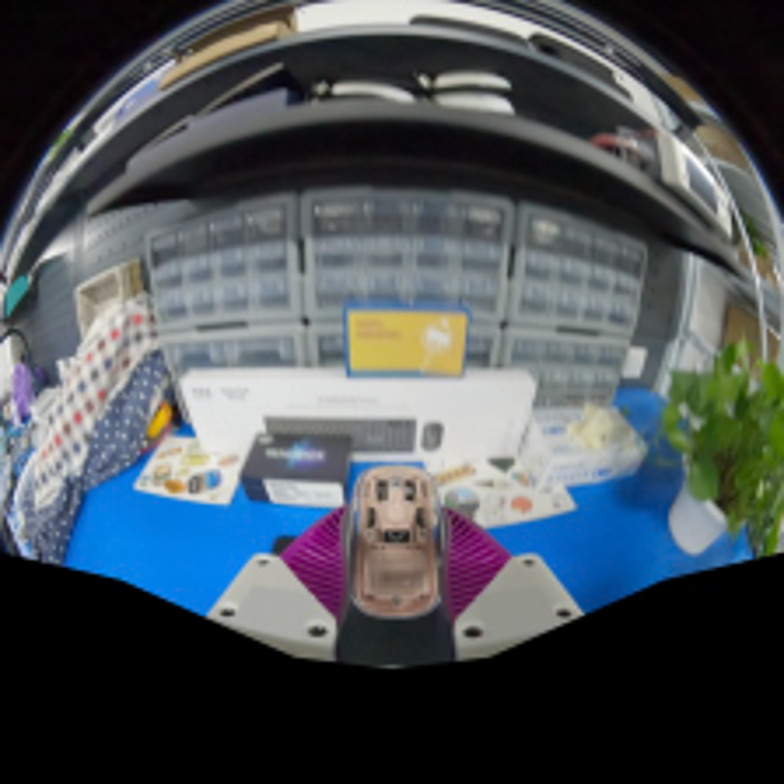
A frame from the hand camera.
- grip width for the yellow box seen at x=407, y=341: 0.080 metres
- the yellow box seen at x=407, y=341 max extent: 0.144 metres
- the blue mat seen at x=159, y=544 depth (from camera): 0.282 metres
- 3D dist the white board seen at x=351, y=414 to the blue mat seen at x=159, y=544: 0.350 metres
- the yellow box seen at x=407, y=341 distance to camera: 0.373 metres
